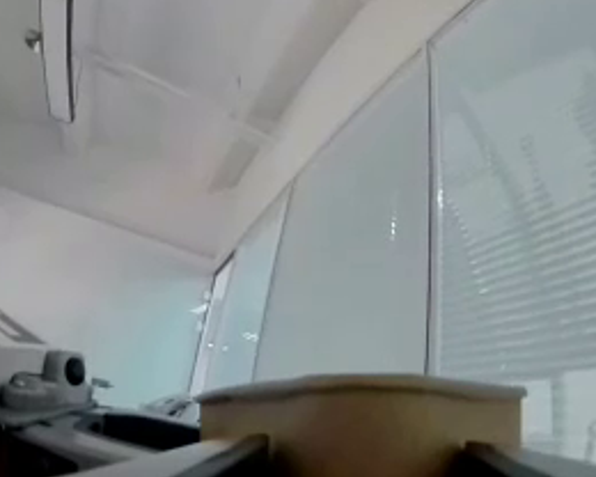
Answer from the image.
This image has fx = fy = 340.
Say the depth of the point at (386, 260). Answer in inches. 36.1 in
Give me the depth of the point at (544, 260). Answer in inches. 19.1 in
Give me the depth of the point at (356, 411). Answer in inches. 3.0 in
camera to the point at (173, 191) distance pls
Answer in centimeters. 369.0 cm
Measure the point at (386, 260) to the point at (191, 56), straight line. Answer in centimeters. 237.2 cm
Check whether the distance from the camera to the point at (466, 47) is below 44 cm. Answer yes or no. no
